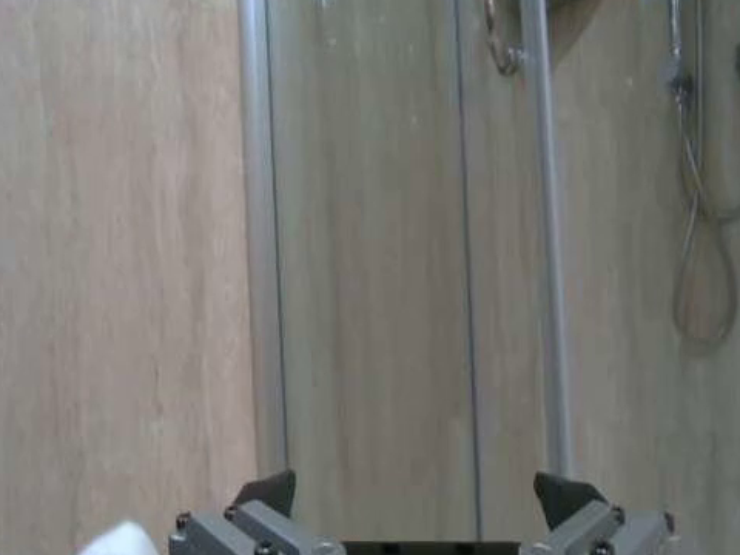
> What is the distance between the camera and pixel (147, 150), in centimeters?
68.2 centimeters.
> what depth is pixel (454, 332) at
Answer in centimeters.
49.7 centimeters.
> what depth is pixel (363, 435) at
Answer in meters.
0.581 meters.
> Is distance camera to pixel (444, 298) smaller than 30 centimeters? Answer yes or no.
No.
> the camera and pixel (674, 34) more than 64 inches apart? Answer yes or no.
No.
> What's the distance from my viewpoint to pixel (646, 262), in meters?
1.097 meters.
